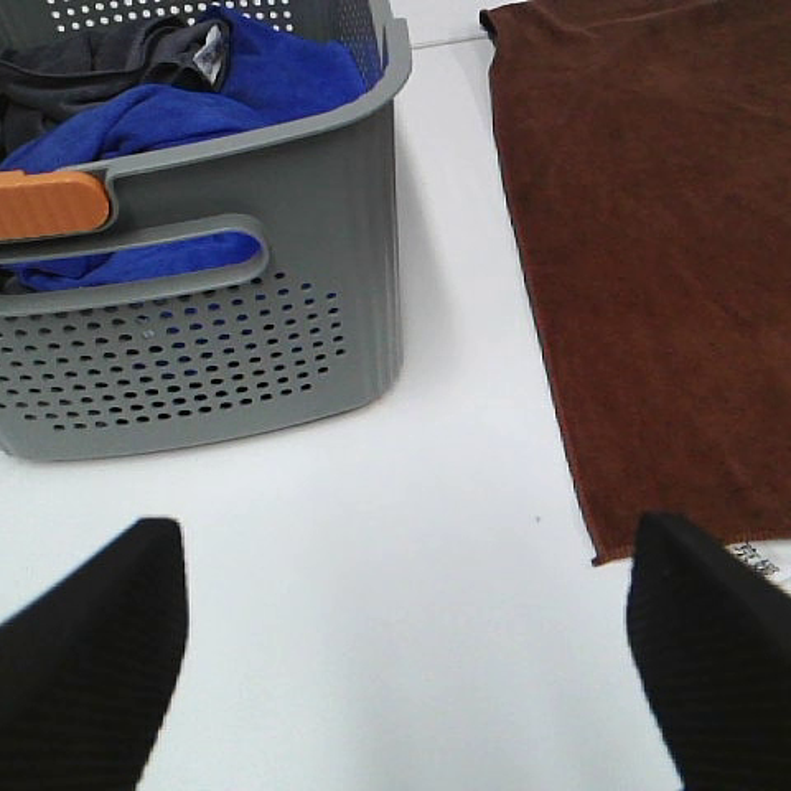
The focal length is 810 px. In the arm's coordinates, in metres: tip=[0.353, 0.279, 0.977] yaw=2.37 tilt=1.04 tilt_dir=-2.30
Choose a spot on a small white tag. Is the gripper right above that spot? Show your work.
Small white tag: at (783, 569)
Going straight down, the gripper lands: below the picture
Gap right in the picture ≈ 0.163 m
Gap up in the picture ≈ 0.108 m
Picture right, in the arm's axes = (cos(yaw), sin(yaw)) = (cos(2.37), sin(2.37)) = (-0.717, 0.697)
Picture up, in the arm's axes = (-sin(yaw), cos(yaw)) = (-0.697, -0.717)
Move = gap right × picture right + gap up × picture up = 0.163 × (-0.717, 0.697) + 0.108 × (-0.697, -0.717) = (-0.192, 0.036) m
Target = tip + move = (0.353, 0.279) + (-0.192, 0.036) = (0.161, 0.315) m
Distance to move = √((-0.192)² + 0.036²) = 0.195 m
Lined up (within 0.02 m)? 0.195 ≥ 0.02, so no
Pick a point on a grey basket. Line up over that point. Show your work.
Grey basket: at (282, 338)
Going straight down, the gripper lands: below the picture
Gap right in the picture ≈ -0.064 m
Gap up in the picture ≈ 0.192 m
Picture right, in the arm's axes = (cos(yaw), sin(yaw)) = (cos(2.37), sin(2.37)) = (-0.717, 0.697)
Picture up, in the arm's axes = (-sin(yaw), cos(yaw)) = (-0.697, -0.717)
Move = gap right × picture right + gap up × picture up = -0.064 × (-0.717, 0.697) + 0.192 × (-0.697, -0.717) = (-0.088, -0.182) m
Target = tip + move = (0.353, 0.279) + (-0.088, -0.182) = (0.265, 0.097) m
Distance to move = √((-0.088)² + (-0.182)²) = 0.202 m
Lined up already (within 0.02 m)? 0.202 ≥ 0.02, so no
